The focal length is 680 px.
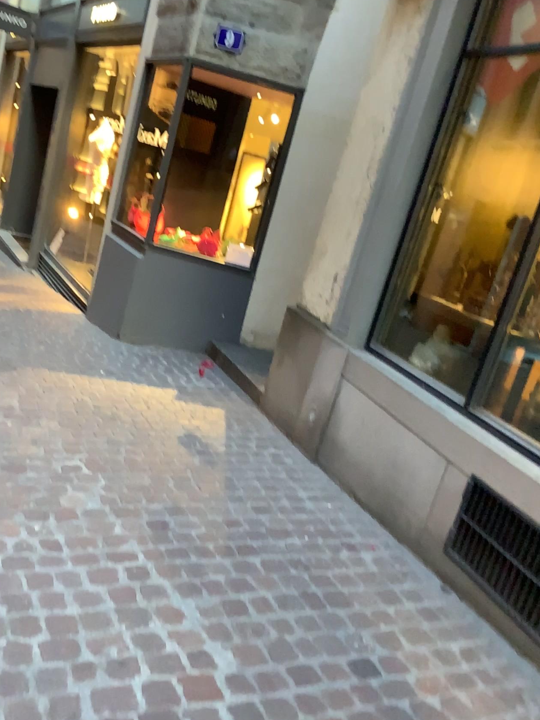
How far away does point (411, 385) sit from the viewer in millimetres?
3124

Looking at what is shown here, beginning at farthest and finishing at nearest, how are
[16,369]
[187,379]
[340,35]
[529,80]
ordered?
[187,379] > [16,369] > [340,35] > [529,80]

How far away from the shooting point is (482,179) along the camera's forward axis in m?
3.37

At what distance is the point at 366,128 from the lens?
3.74 metres

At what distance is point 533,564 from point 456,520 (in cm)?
39

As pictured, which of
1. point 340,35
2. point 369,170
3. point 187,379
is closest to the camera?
point 369,170

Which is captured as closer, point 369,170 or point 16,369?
point 369,170

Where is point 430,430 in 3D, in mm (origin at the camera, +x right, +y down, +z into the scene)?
(671, 292, 2879)

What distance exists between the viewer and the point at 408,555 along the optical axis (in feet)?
9.39

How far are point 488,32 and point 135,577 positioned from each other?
2871mm

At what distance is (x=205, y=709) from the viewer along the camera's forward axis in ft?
5.66

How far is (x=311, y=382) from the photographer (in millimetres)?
3837

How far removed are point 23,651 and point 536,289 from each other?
2.22m

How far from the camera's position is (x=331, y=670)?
1.99 metres

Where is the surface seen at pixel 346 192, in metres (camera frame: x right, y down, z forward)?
(0.44, -0.95, 3.88)

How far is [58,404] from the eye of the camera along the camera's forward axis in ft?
12.3

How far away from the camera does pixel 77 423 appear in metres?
3.52

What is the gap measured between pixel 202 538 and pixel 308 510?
0.65 metres

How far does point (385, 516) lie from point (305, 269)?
5.84ft

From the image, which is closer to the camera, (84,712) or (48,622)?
(84,712)

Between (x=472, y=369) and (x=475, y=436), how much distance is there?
0.62m

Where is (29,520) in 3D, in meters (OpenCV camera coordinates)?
(-0.86, 0.57, 2.45)

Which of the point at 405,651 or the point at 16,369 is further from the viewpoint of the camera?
the point at 16,369
